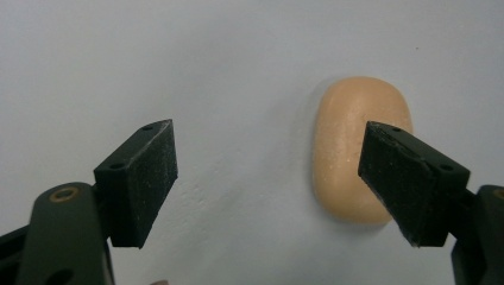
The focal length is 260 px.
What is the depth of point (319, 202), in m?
0.167
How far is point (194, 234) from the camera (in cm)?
16.6
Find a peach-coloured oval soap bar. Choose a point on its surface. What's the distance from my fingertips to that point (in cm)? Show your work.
Where the fingertips would meet: at (263, 131), depth ~ 10.8 cm
Peach-coloured oval soap bar: at (361, 99), depth ~ 15.5 cm
Forward = object depth - fingertip depth = 15.5 - 10.8 = 4.7 cm
Right of the fingertips ~ 6.1 cm
Down from the fingertips ~ -2.2 cm
Straight-line distance = sqrt(forward**2 + right**2 + down**2) = sqrt(4.7**2 + 6.1**2 + (-2.2)**2) = 8.0 cm
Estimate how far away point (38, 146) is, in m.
0.187
